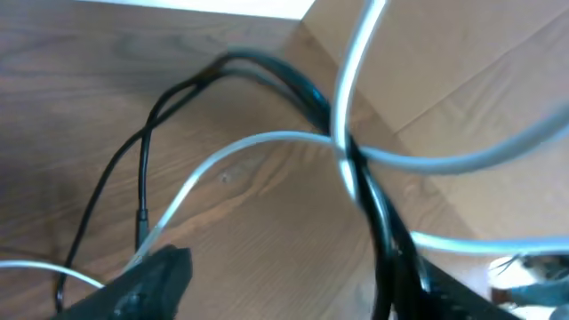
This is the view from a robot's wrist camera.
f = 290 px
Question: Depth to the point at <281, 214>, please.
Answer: 39.2 centimeters

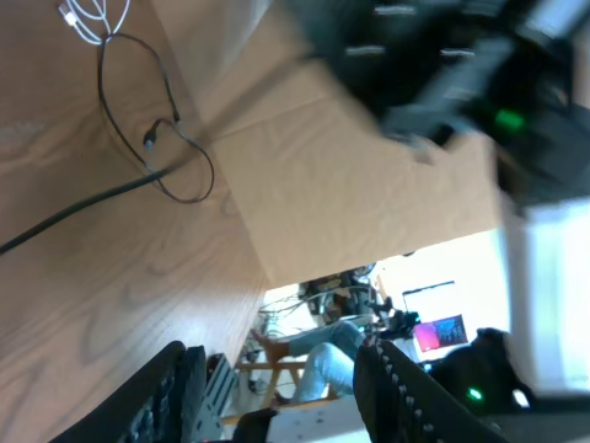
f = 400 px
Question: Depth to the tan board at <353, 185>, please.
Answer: 92.0 centimeters

